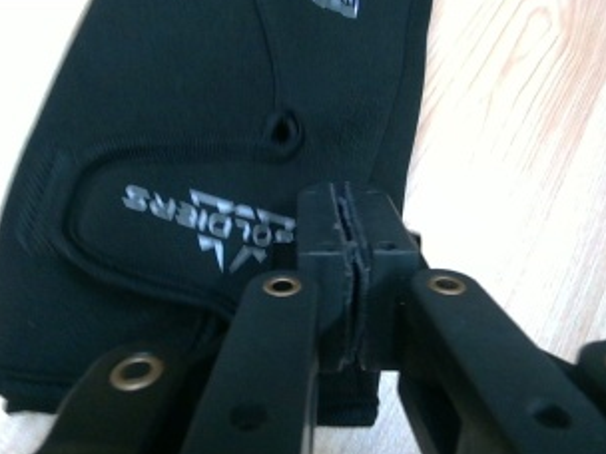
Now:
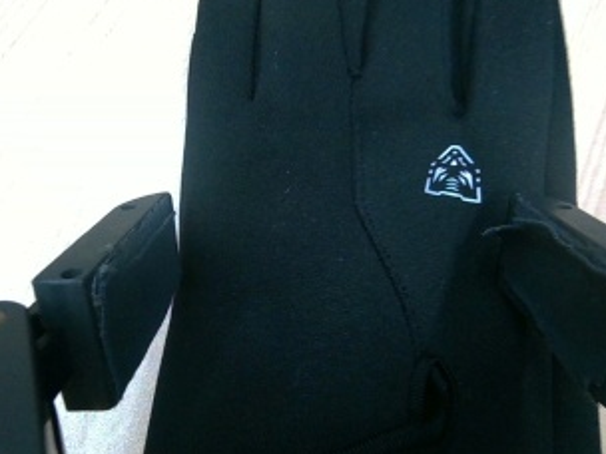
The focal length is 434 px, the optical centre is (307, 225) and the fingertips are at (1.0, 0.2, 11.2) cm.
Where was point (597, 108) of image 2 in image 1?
[469, 12]
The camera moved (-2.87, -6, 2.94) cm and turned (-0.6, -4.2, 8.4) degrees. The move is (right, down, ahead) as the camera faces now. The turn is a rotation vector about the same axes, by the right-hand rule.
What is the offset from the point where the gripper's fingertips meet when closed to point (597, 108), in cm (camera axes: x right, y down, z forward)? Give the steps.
In image 1: (469, 12)
Lens distortion: small
Without the rotation = (469, 12) rotated by (0.6, 4.2, -8.4) degrees = (472, -24)
Parallax in y = -24 - 108 = -132 px
Pixels from centre = -24 - 225 = -249 px
Depth = (focal length * move down - pixels from centre * move ahead) / parallax = (434 * (-6) - (-249) * 2.94) / (-132) = (-2604 - (-732.06)) / (-132) = -1871.94 / (-132) = 14.2 cm
Right of the camera = (x - centre x) * depth / focal length = (597 - 307) * 14.2 / 434 = 9.5 cm
Down from the camera = (y - centre y) * depth / focal length = (108 - 225) * 14.2 / 434 = -3.8 cm
From the fingertips = (right, down, depth) - fingertips = (9.5, -3.8, 14.2) - (1.0, 0.2, 11.2) = (8.5, -4.0, 3.0) cm
Would closing now pinch that exact spot? no
